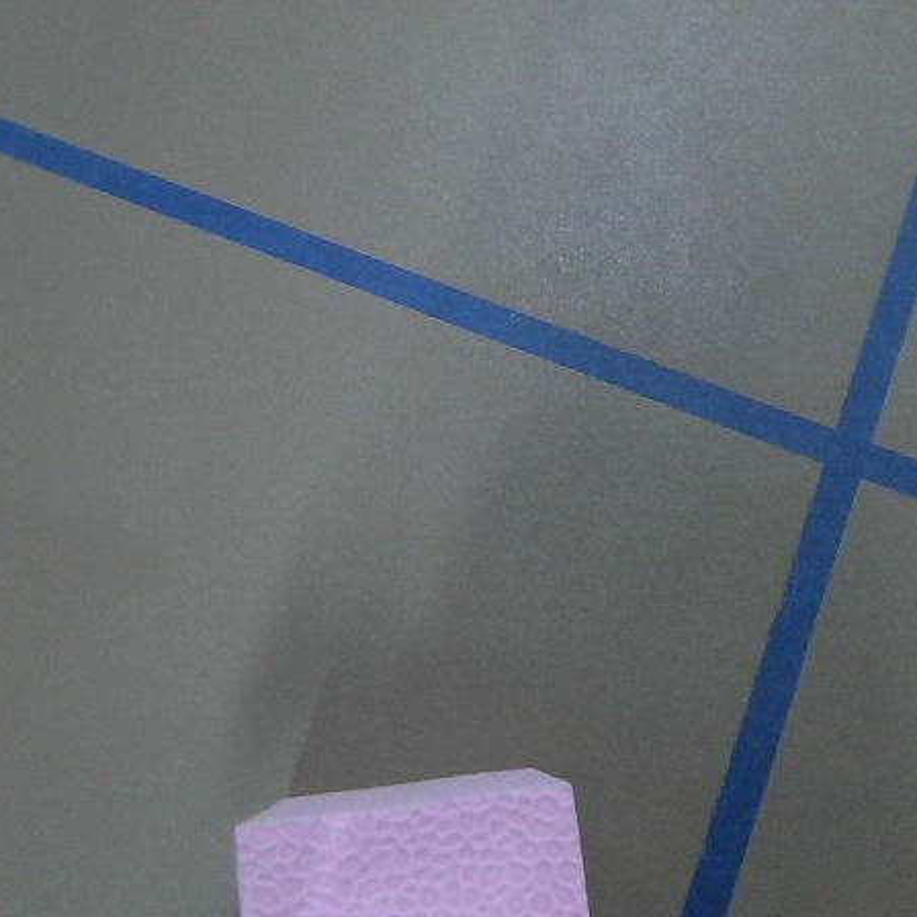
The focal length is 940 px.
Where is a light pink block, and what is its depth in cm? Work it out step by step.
Location: (432, 881)
Opposite edges: (240, 876), (582, 876)
Apparent span = 582 - 240 = 342 px
Actual span ≈ 6.1 cm
Depth = focal length * actual span / apparent span = 940 * 6.1 / 342 = 16.8 cm
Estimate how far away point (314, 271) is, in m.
0.26
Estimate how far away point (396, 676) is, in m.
0.24
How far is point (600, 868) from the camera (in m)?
0.23
